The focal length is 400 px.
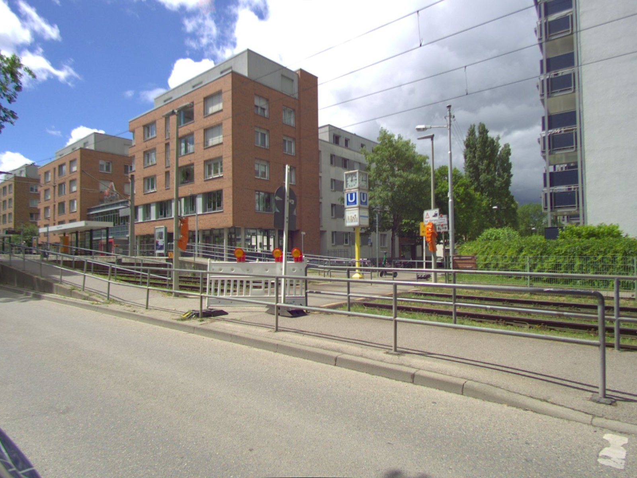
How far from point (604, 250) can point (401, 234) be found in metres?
36.1

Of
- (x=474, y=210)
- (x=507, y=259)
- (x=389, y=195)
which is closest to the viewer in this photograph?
(x=507, y=259)

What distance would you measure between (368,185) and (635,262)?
965 centimetres

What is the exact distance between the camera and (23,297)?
39.9ft

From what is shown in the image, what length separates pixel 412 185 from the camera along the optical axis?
35.8 m

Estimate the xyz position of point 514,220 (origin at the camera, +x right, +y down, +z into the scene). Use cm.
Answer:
(3799, -352, 7778)

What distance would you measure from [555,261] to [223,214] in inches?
990

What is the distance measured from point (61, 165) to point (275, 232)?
1655 inches

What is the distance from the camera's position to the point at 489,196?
6974 centimetres

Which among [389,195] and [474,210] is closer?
[389,195]

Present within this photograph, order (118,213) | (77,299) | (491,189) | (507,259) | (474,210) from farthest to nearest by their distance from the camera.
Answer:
(491,189), (474,210), (118,213), (507,259), (77,299)

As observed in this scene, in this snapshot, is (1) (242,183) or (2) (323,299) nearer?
(2) (323,299)

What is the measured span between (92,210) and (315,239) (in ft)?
109

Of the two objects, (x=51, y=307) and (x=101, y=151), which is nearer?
(x=51, y=307)

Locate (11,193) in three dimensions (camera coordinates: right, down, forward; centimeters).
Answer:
(-6022, -872, 7655)

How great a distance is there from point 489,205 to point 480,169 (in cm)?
629

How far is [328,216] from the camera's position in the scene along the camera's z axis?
144 ft

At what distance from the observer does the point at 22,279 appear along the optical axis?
46.7 ft

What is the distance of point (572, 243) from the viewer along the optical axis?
1370 cm

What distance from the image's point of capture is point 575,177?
18895 millimetres

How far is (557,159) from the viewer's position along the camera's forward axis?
21.1 m

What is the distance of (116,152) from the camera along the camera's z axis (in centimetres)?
5753

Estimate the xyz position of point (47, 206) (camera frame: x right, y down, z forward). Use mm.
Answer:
(-43144, -5088, 62279)
